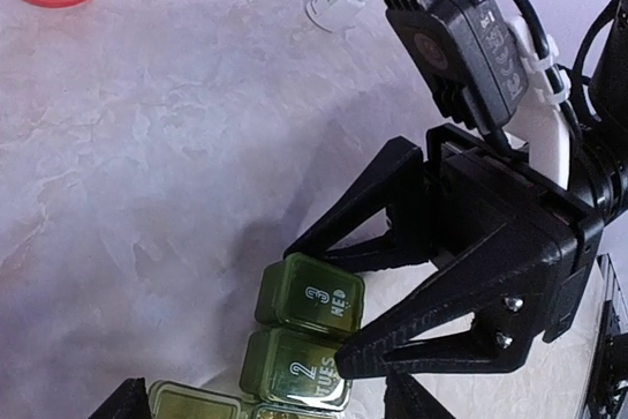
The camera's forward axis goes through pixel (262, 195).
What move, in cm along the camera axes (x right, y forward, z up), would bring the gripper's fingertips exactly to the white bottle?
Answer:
(5.1, 15.8, 18.2)
